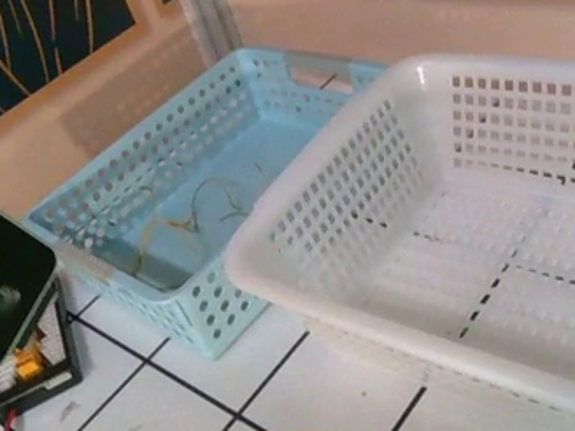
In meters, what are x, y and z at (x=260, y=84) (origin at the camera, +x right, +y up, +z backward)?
(-0.028, 0.135, -0.718)

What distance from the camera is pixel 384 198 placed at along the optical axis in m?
0.543

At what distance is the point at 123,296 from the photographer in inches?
20.80

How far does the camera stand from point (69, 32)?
0.727m

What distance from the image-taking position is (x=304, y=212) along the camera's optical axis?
48.0cm

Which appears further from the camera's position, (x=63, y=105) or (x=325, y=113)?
(x=63, y=105)

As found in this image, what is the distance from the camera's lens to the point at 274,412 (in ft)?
1.520

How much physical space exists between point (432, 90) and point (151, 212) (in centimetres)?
29.0

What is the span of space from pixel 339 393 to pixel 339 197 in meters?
0.139

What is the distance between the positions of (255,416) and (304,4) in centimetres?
46.5

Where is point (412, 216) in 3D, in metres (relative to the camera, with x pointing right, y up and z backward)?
(0.101, -0.001, -0.559)

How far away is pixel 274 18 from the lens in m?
0.796

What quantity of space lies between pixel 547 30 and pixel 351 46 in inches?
8.66

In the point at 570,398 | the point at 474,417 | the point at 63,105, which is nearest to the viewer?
the point at 570,398

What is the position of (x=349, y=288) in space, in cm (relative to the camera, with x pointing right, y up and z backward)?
(4.6, -5.4, -51.2)

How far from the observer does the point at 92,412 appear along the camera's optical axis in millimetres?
507

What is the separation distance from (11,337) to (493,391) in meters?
0.260

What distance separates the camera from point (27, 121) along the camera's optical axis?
71.5cm

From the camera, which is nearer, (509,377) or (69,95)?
(509,377)

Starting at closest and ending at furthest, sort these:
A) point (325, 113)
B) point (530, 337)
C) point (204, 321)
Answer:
point (530, 337) < point (204, 321) < point (325, 113)

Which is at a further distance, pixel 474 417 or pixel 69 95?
pixel 69 95

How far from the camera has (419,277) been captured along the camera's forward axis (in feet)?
1.684

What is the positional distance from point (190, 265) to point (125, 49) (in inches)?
12.31
